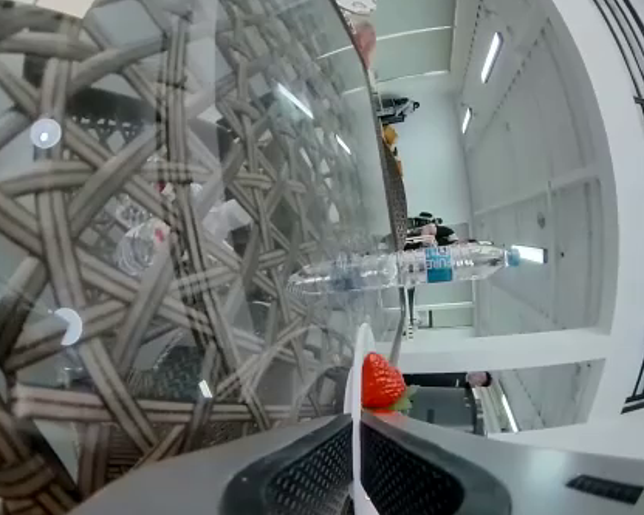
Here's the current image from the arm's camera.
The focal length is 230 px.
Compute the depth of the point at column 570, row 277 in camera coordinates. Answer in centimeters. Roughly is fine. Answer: Around 178 cm.
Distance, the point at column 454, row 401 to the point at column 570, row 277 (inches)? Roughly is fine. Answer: They're about 88 in apart.
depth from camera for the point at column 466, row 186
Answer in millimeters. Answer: I'd say 5141 mm.
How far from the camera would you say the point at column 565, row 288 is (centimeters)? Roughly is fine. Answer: Somewhere near 187 cm.
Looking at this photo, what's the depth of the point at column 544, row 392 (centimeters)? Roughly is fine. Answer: 206 cm or so.
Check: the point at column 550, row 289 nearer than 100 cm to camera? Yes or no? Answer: no
